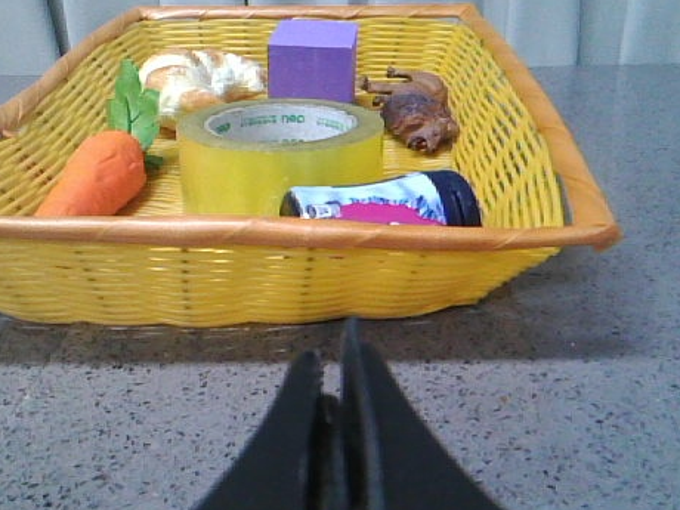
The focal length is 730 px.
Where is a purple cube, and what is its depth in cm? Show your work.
Location: (311, 58)
Edge pixels: (269, 56), (356, 62)
Size in pixels = √((356 − 269)² + (62 − 56)²) = 87 px
Actual size ≈ 6.1 cm
Depth = focal length × actual size / size in pixels = 730 × 6.1 / 87 = 51.2 cm
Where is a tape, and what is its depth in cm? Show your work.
Location: (278, 153)
Edge pixels: (179, 157), (383, 157)
Size in pixels = 383 − 179 = 204 px
Actual size ≈ 10.4 cm
Depth = focal length × actual size / size in pixels = 730 × 10.4 / 204 = 37.2 cm
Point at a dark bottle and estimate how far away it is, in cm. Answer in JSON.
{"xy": [386, 203], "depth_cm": 29.9}
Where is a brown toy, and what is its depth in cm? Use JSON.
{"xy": [417, 111], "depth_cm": 47.4}
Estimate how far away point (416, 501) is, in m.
0.072
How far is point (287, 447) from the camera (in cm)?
8.3
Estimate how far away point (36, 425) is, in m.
0.257
